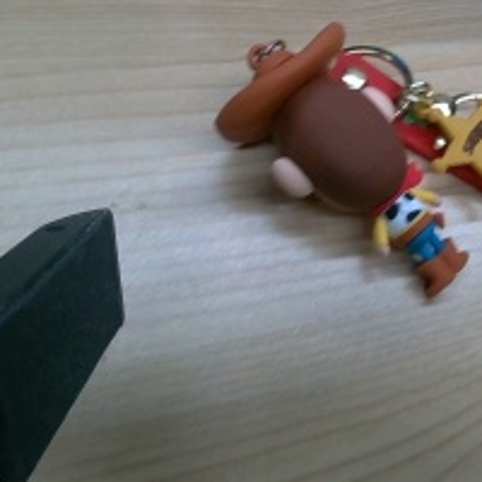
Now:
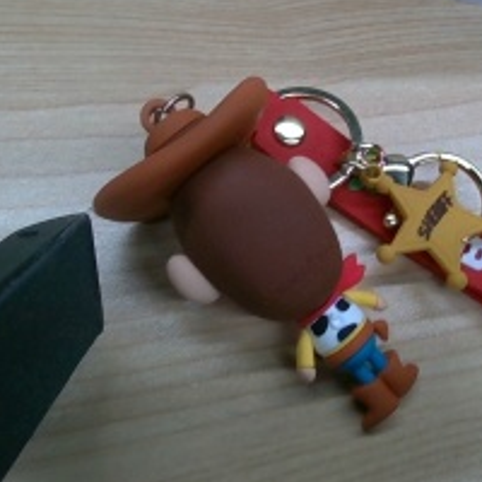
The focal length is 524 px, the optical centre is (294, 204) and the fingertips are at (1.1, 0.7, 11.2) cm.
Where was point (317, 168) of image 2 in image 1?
[384, 95]
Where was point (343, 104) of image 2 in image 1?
[396, 57]
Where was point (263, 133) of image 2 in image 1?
[335, 79]
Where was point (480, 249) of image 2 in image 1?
out of view
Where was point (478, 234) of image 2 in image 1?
out of view
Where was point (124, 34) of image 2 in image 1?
[214, 12]
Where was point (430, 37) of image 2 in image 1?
[460, 11]
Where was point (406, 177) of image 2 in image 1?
[449, 112]
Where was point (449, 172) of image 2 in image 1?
out of view
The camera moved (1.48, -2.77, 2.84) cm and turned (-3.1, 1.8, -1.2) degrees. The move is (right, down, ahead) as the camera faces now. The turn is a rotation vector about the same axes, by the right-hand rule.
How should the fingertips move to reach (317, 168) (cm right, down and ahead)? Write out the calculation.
Match in image 1: (384, 95)
Lens distortion: small
With the camera's turn undone = (384, 95) rotated by (3.1, -1.8, 1.2) degrees = (371, 67)
Shift in y = 67 − 168 = -101 px
Pixels from centre = 67 − 204 = -137 px
Depth = (focal length × move down − pixels from centre × move ahead) ÷ shift = (524 × (-2.77) − (-137) × 2.84) ÷ (-101) = (-1451.48 − (-389.08)) ÷ (-101) = -1062.4 ÷ (-101) = 10.5 cm
Right of the camera = (x − centre x) × depth ÷ focal length = (317 − 294) × 10.5 ÷ 524 = 0.5 cm
Down from the camera = (y − centre y) × depth ÷ focal length = (168 − 204) × 10.5 ÷ 524 = -0.7 cm
From the fingertips = (right, down, depth) − fingertips = (0.5, -0.7, 10.5) − (1.1, 0.7, 11.2) = (-0.6, -1.4, -0.7) cm
If I closed now, would that point be between the fingertips? maybe
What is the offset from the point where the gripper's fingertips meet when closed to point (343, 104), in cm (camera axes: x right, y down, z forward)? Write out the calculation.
Match in image 1: (396, 57)
Lens distortion: small
With the camera's turn undone = (396, 57) rotated by (3.1, -1.8, 1.2) degrees = (384, 29)
Shift in y = 29 − 104 = -75 px
Pixels from centre = 29 − 204 = -175 px
Depth = (focal length × move down − pixels from centre × move ahead) ÷ shift = (524 × (-2.77) − (-175) × 2.84) ÷ (-75) = (-1451.48 − (-497)) ÷ (-75) = -954.48 ÷ (-75) = 12.7 cm
Right of the camera = (x − centre x) × depth ÷ focal length = (343 − 294) × 12.7 ÷ 524 = 1.2 cm
Down from the camera = (y − centre y) × depth ÷ focal length = (104 − 204) × 12.7 ÷ 524 = -2.4 cm
From the fingertips = (right, down, depth) − fingertips = (1.2, -2.4, 12.7) − (1.1, 0.7, 11.2) = (0.1, -3.1, 1.5) cm
If I closed now, would that point be between the fingertips? no
